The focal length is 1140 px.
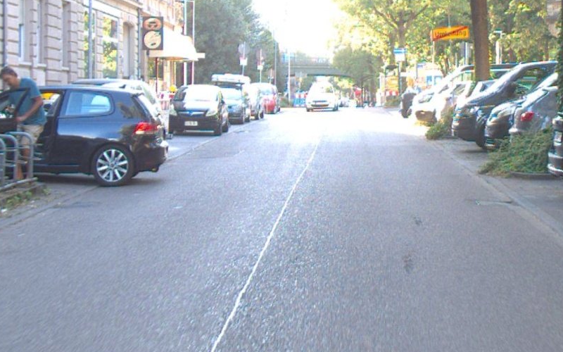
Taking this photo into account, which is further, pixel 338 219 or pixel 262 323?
pixel 338 219

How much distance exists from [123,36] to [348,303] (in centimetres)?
4224

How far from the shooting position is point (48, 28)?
34989 millimetres

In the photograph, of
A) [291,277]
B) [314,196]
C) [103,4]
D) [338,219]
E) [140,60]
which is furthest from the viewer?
[140,60]

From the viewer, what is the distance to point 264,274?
9.25 m

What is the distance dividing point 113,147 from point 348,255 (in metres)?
8.18

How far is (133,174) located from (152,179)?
3.97ft

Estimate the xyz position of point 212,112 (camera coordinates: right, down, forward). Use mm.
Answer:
(-2092, -1858, 34791)

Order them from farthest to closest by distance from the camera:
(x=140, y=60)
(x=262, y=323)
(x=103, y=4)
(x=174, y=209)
(x=140, y=60) > (x=103, y=4) > (x=174, y=209) > (x=262, y=323)

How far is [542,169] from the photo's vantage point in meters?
18.0

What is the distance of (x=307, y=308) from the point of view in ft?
25.8

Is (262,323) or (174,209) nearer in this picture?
(262,323)

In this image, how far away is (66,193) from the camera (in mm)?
16722

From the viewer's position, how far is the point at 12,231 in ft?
42.0

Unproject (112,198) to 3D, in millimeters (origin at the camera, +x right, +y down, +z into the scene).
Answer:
(-2314, 277, 16071)

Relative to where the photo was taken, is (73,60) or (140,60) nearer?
(73,60)

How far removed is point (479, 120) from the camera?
25.2m

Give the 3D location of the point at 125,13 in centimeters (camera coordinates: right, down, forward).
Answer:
(-636, -635, 4693)

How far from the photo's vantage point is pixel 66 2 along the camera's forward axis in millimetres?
37406

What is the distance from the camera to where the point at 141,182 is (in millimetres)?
18508

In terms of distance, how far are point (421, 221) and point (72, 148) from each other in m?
6.87

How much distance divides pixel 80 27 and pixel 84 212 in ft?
84.7

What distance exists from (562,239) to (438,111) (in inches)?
993
